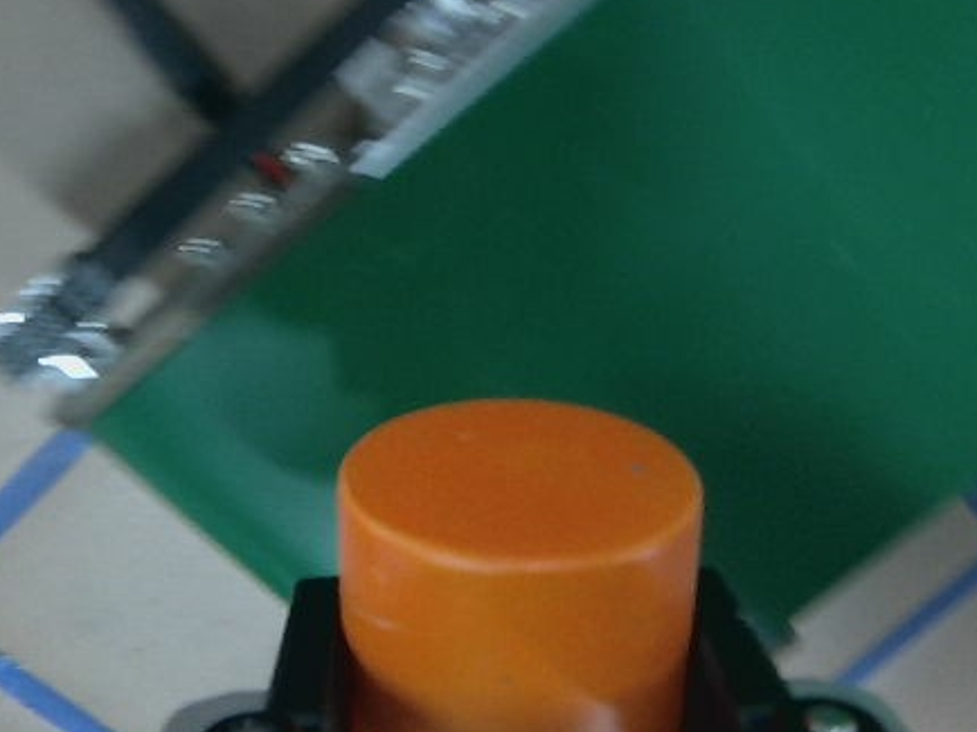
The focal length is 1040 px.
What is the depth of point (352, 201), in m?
0.203
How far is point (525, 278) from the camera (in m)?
0.211
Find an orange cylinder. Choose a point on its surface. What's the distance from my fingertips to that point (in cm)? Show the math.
Where the fingertips would meet: pixel (503, 633), depth ≈ 16.0 cm
Orange cylinder: pixel (523, 534), depth ≈ 12.4 cm
Ahead = object depth − fingertip depth = 12.4 − 16.0 = -3.6 cm
Right of the fingertips ≈ 0.0 cm
Down from the fingertips ≈ -2.5 cm
Total distance = √(ahead² + right² + down²) = √((-3.6)² + 0.0² + (-2.5)²) = 4.4 cm
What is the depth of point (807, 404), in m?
0.225
